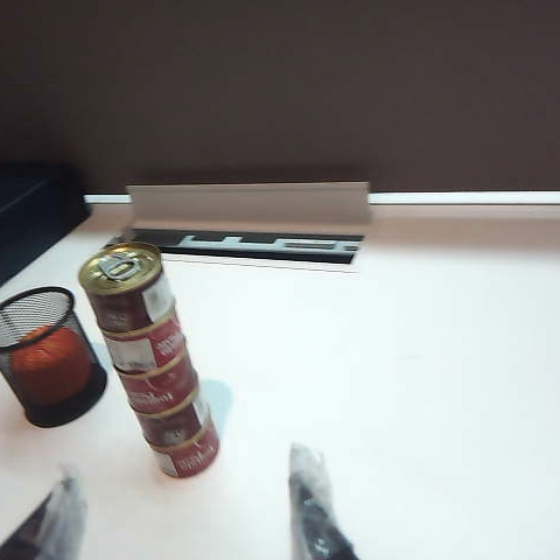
The can @ [124, 280] closer than 5 inches to the fingertips?
=> No
